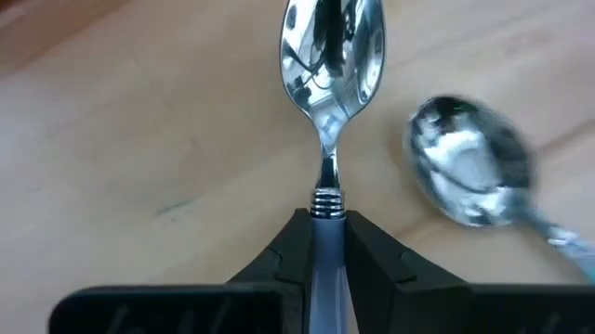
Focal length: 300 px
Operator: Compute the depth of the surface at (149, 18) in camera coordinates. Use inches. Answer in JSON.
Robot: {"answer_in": 5.0}
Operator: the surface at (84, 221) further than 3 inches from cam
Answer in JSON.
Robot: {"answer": true}
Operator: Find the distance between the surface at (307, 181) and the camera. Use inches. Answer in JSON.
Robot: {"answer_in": 4.8}
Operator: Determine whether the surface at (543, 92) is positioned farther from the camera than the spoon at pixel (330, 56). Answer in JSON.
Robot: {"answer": true}
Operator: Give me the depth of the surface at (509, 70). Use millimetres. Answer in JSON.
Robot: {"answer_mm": 116}
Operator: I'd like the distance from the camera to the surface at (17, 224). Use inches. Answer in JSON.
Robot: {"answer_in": 5.3}
